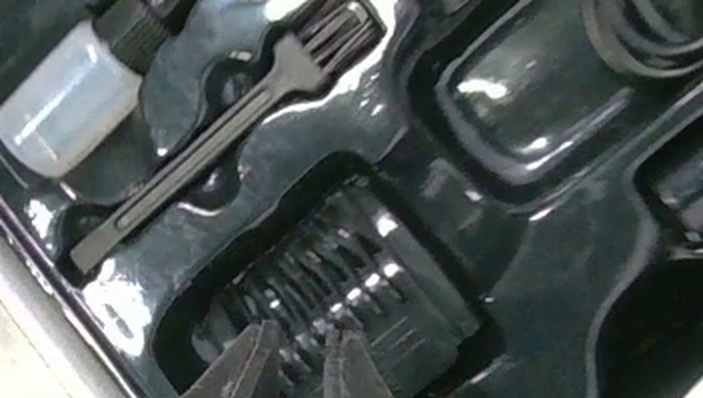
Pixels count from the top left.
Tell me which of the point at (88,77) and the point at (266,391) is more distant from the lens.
the point at (88,77)
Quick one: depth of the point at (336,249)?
0.178 meters
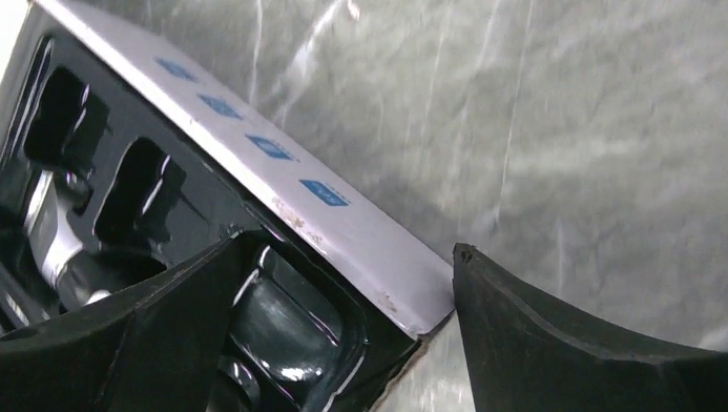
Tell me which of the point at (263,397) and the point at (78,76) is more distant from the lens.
the point at (78,76)
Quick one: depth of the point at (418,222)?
0.179 meters
